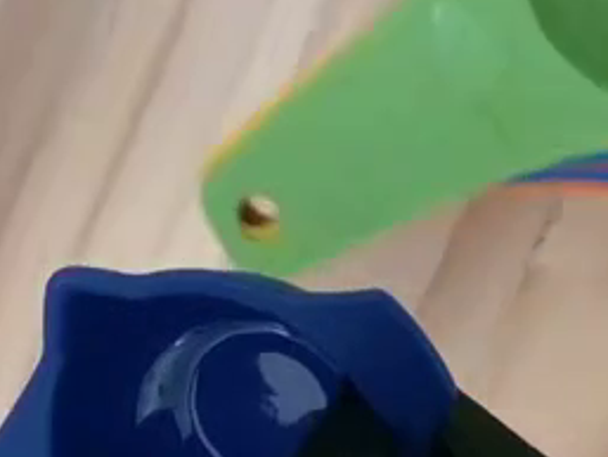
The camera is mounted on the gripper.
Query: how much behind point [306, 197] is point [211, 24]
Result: Roughly 6.3 cm.
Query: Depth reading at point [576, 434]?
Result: 20.5 cm, roughly.
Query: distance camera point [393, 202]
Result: 14.8 cm, roughly.
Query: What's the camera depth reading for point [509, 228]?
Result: 20.6 cm from the camera.
